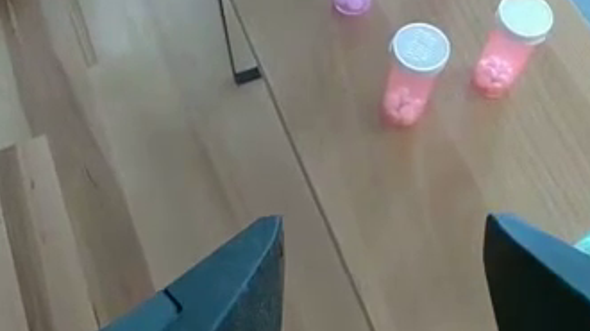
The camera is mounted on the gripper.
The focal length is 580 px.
Q: Determine the vertical component, in the gripper camera image, of the white cap at pixel <421, 45>'s offset from the gripper's pointing line.
A: 0.2 cm up
Q: How far is the white cap at pixel <421, 45> beyond where the jaws currently end, along the gripper axis?
A: 17.0 cm
Q: Specify the displacement of the fingertips to the pink bottle at pixel <524, 24>, resolved along the gripper's left-right, up-down and forward-back axes.
A: 7.8 cm right, 1.0 cm up and 18.3 cm forward
Q: Tell me the sideways distance I'd have to cover to line up with the white cap at pixel <421, 45>.
A: 2.7 cm right
